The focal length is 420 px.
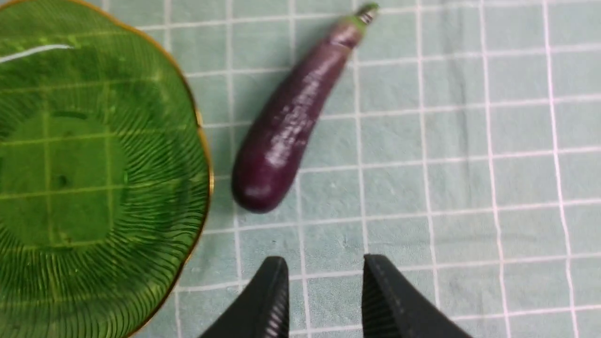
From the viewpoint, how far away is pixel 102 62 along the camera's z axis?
12.06 inches

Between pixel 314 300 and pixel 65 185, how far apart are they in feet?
0.67

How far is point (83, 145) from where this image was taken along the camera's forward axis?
0.32m

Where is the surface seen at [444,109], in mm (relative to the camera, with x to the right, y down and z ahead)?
(98, -49, 311)

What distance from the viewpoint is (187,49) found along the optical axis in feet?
1.05

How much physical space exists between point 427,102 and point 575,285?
167mm

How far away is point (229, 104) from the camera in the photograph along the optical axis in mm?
318

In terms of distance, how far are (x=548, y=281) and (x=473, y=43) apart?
0.18m

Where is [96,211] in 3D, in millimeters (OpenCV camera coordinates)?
(-159, 26, 320)

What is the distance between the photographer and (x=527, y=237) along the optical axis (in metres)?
0.30

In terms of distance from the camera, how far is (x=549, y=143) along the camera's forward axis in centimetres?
30.6

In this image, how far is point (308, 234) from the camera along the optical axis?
313 mm

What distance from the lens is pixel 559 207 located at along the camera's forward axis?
0.998ft

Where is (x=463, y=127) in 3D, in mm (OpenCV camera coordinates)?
(111, -36, 310)

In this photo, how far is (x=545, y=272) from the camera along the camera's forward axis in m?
0.30

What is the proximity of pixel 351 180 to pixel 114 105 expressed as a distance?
18.5 cm

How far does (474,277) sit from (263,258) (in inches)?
6.02

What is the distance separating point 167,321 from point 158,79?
176 mm
